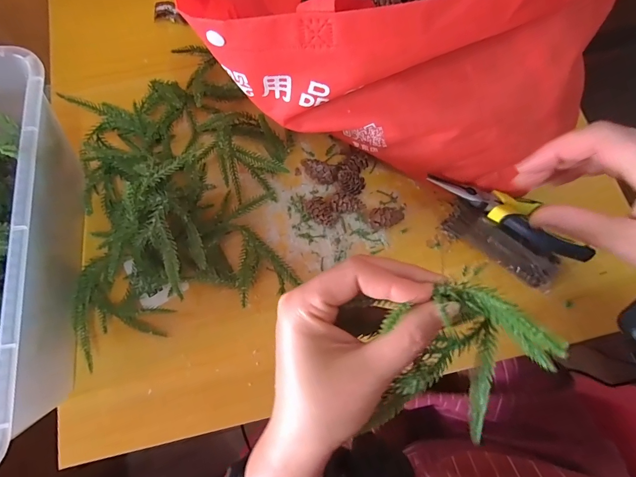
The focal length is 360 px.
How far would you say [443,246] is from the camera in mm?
372

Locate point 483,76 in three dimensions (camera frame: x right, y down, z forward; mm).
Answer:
(137, -134, 296)

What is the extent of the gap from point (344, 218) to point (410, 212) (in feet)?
0.23

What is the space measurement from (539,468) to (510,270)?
0.568 ft

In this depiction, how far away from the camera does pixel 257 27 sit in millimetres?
213

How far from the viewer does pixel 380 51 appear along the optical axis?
0.761ft

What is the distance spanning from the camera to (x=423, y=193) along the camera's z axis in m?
0.39

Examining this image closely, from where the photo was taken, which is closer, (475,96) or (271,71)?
(271,71)

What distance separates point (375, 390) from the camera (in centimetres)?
17.4

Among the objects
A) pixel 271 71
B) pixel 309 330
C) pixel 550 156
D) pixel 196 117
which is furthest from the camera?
pixel 196 117

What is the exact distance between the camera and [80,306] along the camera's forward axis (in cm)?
32.9

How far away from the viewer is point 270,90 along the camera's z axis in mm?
268

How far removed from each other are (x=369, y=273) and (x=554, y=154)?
125 mm

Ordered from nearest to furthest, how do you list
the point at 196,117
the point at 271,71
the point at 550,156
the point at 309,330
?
the point at 309,330, the point at 550,156, the point at 271,71, the point at 196,117

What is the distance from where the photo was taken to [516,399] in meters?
0.35

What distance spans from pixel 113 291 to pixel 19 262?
13.4 centimetres

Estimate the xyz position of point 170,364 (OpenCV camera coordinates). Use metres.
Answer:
(-0.140, 0.119, 0.343)

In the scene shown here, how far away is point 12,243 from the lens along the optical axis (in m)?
0.23

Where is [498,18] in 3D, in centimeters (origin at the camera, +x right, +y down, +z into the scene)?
(11.4, -14.0, 22.6)

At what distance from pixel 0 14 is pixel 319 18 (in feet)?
1.95

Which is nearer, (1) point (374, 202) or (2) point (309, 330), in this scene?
(2) point (309, 330)

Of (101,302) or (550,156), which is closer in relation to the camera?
(550,156)

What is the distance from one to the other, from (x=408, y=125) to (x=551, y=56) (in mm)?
127
